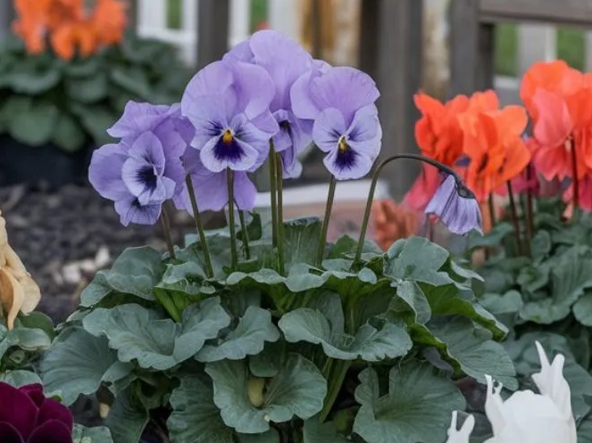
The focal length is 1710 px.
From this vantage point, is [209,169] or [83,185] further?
[83,185]

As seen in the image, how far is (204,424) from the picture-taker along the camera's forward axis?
2.35m

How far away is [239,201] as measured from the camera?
7.96ft

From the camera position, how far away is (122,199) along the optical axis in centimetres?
235

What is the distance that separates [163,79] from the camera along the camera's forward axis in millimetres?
6265

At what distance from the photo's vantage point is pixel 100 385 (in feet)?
8.18

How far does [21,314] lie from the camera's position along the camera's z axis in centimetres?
268

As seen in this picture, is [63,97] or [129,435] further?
[63,97]

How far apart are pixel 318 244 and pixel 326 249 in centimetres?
10

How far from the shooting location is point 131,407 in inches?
96.1

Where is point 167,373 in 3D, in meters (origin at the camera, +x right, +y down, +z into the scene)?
(-0.18, 0.21, 2.38)

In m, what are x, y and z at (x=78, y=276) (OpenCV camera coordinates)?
(-0.64, 0.16, 4.99)

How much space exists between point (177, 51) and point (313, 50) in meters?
1.05

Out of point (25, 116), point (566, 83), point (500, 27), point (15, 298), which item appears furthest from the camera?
point (500, 27)

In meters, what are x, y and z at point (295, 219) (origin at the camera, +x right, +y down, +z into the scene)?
(0.00, 0.00, 2.58)

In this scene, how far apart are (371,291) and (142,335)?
326 mm

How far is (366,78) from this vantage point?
229 cm

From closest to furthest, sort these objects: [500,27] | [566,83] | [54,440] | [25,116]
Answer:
[54,440], [566,83], [25,116], [500,27]

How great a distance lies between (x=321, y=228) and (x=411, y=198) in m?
0.50

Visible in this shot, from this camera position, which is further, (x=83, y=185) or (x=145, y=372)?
(x=83, y=185)

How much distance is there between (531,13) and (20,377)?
2458mm

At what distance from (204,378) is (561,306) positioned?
31.1 inches

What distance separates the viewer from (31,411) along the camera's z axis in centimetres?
204
